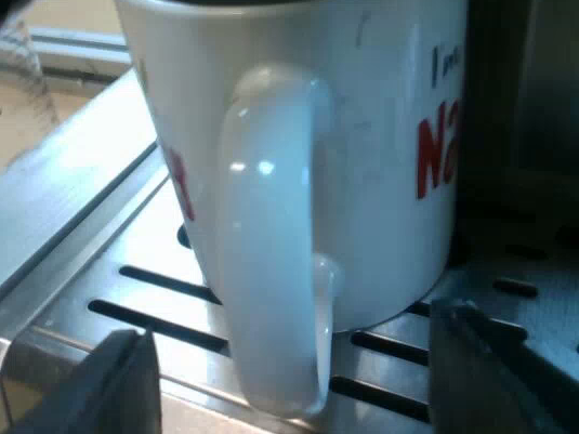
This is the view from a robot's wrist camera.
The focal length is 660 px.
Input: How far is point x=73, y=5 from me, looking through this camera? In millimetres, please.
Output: 517 millimetres or so.
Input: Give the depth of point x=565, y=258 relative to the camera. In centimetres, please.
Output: Close to 19.4 centimetres.
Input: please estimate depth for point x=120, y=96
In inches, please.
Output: Close to 12.3 inches.
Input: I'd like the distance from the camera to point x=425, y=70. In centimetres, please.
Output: Close to 13.8 centimetres.
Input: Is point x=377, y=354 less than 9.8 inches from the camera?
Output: yes
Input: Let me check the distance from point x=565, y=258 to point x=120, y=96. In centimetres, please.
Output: Estimated: 21.0 centimetres.
